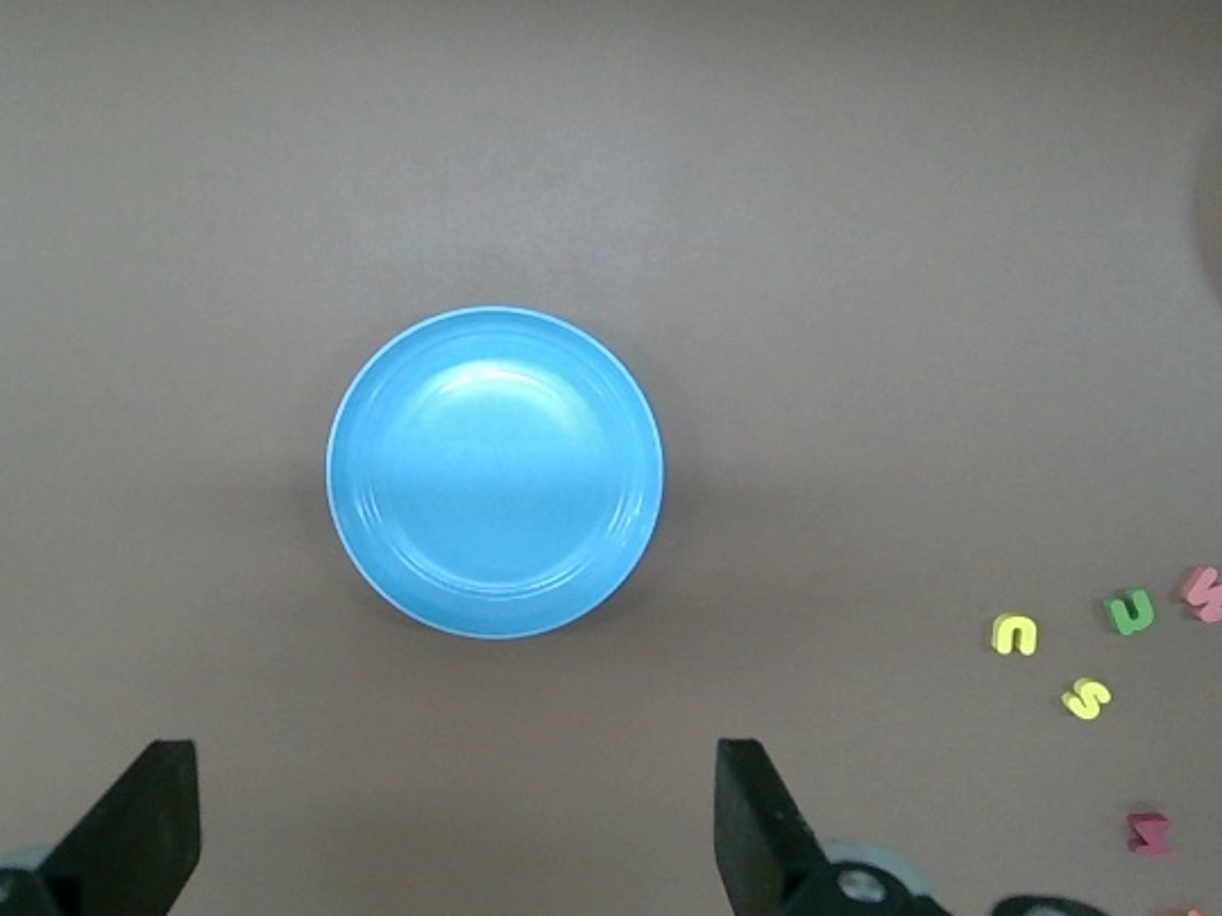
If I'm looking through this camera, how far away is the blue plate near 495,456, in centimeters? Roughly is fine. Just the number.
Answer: 53
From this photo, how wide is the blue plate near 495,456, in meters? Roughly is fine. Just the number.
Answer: 0.20
